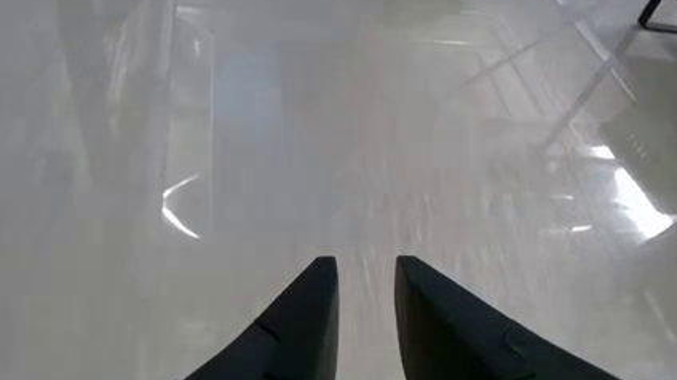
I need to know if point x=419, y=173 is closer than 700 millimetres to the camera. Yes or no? Yes.
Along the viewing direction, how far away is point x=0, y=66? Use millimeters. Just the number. 270
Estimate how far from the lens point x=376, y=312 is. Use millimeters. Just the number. 218
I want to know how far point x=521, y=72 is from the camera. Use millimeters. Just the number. 366
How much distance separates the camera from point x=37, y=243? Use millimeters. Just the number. 208
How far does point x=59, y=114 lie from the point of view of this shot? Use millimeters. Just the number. 256
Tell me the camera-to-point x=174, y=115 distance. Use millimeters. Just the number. 271
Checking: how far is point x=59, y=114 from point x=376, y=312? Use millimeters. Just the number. 181
